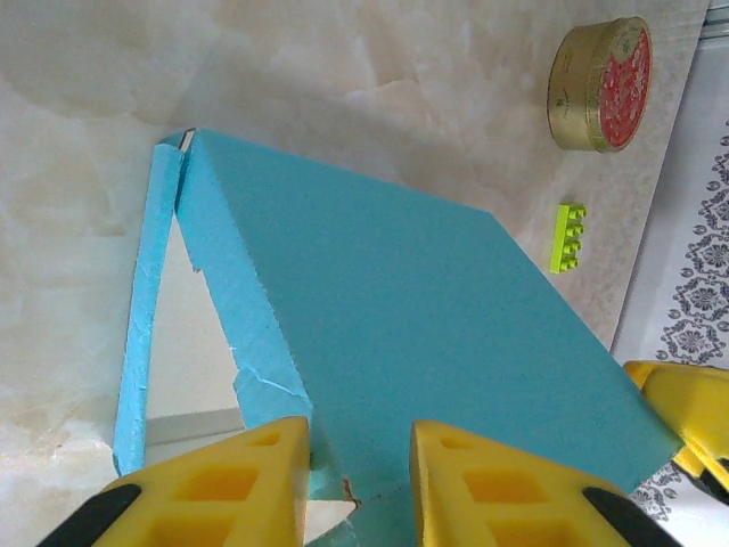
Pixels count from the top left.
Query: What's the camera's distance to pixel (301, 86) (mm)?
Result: 206
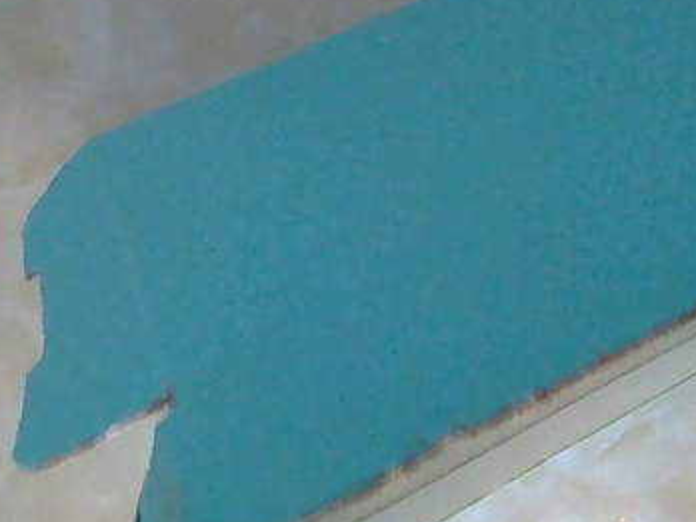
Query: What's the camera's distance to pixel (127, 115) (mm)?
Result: 241
